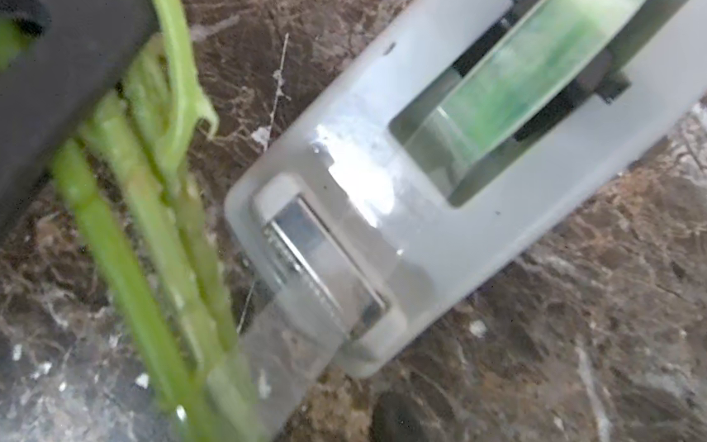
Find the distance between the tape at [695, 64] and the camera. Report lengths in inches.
4.5 in.

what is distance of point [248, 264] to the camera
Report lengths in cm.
14.5 cm.

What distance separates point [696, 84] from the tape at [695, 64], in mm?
4 mm.

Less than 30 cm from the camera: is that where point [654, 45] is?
Yep.

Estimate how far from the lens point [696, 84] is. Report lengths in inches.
4.5 in.

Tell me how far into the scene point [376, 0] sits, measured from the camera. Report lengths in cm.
15.5 cm.

